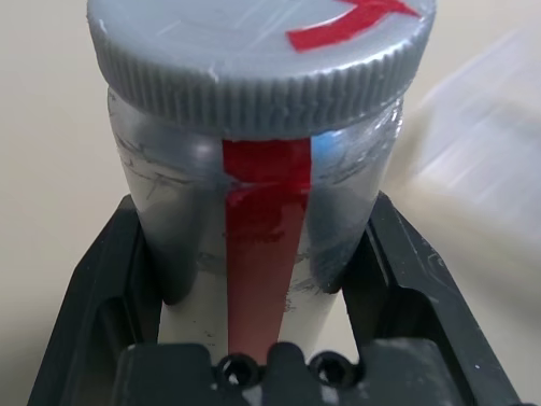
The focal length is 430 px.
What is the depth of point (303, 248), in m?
0.076
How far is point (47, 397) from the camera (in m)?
0.065
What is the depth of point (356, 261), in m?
0.093
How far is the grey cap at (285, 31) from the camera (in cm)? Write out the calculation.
Real size ≈ 4.5 cm
Endpoints: (91, 31), (428, 31)
Apparent size = 428 - 91 = 337 px
Distance from the camera = focal length × real size / apparent size = 430 × 4.5 / 337 = 5.7 cm
